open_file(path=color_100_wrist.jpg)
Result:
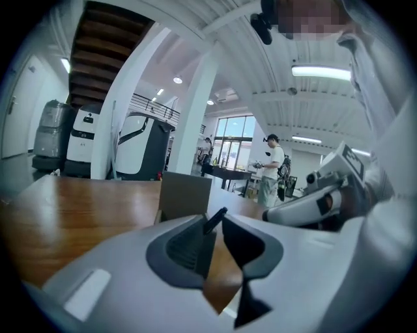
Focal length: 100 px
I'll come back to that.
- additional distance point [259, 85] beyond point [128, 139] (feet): 2.3
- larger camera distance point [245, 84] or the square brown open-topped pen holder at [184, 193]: point [245, 84]
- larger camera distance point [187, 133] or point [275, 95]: point [275, 95]
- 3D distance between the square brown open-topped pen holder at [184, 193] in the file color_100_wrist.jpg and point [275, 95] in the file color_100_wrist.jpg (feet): 8.9
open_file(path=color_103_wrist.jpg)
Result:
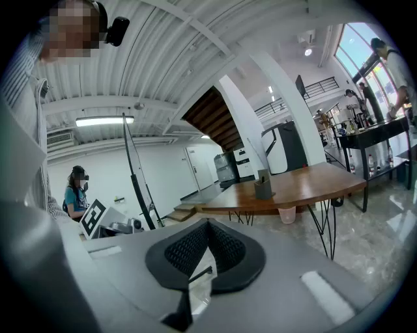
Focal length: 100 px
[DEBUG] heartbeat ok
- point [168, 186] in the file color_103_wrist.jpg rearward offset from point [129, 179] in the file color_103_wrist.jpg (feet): 2.2
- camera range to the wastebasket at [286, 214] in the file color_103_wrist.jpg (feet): 3.2
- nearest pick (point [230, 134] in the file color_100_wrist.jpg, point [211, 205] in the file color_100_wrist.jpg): point [211, 205] in the file color_100_wrist.jpg
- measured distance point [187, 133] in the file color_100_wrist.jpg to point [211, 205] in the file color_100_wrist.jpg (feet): 2.8
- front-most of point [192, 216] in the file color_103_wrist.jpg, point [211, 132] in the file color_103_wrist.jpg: point [192, 216] in the file color_103_wrist.jpg
